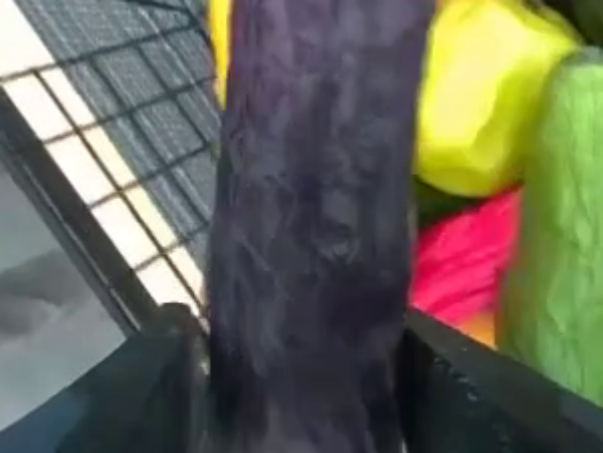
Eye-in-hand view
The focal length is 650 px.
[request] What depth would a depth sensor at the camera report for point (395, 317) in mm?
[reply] roughly 94mm
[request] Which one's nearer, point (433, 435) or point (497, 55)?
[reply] point (433, 435)
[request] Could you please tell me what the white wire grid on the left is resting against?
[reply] The wire grid is actually black, not white.
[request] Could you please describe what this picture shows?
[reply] A close-up view shows a long dark purple object resembling an eggplant between dark gripper fingers, with yellow, pink and green items behind it and a black wire grid on the left.
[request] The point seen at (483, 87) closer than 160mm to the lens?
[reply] no
